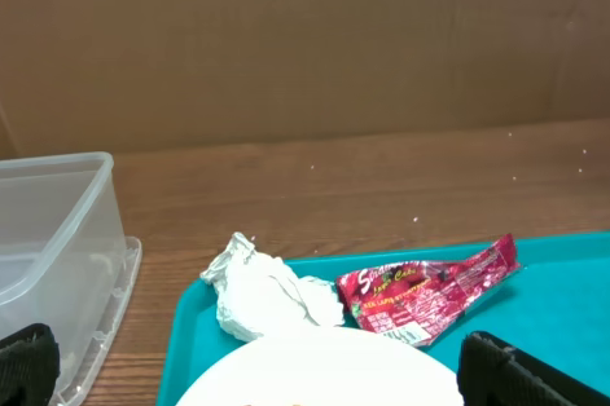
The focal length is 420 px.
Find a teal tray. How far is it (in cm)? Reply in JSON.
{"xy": [579, 309], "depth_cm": 29.7}
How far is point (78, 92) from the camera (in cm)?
60.6
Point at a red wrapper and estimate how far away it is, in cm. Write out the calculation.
Location: (407, 299)
Edges: (353, 317), (502, 281)
Size in the image = √((502 - 353)² + (317 - 281)²) = 153 px
True size ≈ 11.1 cm
Distance from the camera = focal length × true size / size in the image = 420 × 11.1 / 153 = 30.5 cm
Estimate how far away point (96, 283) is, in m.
0.321
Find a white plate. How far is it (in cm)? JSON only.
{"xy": [350, 373], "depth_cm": 25.5}
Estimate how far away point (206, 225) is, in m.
0.445
